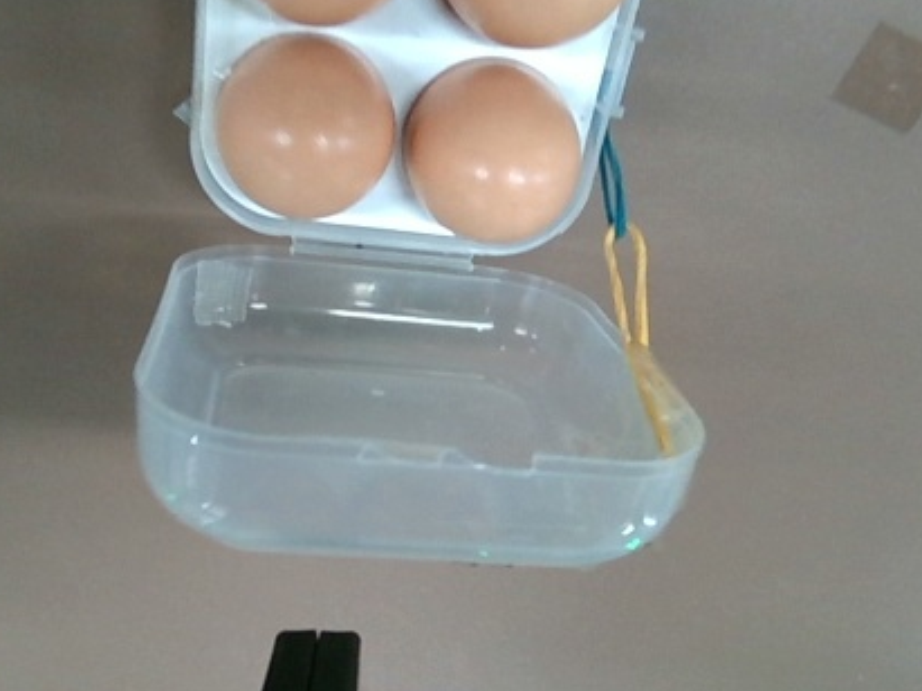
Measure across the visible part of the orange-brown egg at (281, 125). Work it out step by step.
Real span ~ 4.0 cm
Endpoints: (216, 125), (393, 125)
Apparent span = 393 - 216 = 177 px
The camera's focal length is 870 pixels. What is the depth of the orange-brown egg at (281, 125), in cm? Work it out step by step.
Depth = focal length * real span / apparent span = 870 * 4.0 / 177 = 19.7 cm
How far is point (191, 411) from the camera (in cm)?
18.7
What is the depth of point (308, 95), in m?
0.191
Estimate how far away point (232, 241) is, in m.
0.262
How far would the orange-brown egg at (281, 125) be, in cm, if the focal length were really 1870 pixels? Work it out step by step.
Depth = focal length * real span / apparent span = 1870 * 4.0 / 177 = 42.3 cm
